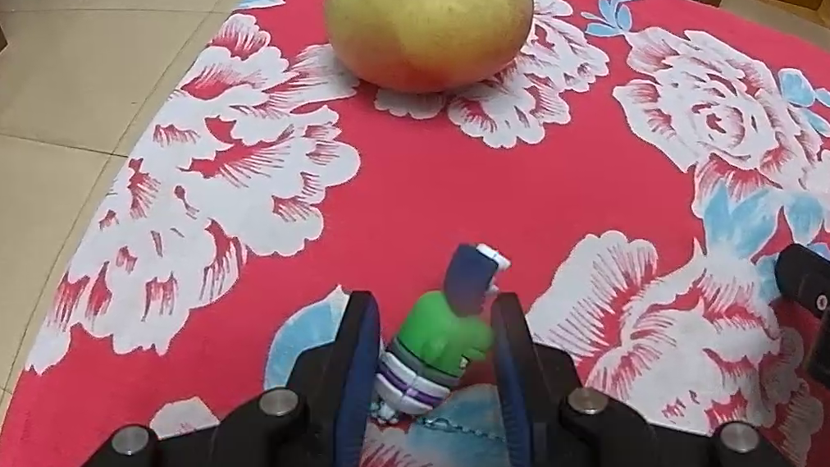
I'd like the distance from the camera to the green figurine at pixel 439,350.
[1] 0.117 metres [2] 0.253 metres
1

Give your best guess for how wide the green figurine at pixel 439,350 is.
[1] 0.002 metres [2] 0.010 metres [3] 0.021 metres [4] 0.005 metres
3

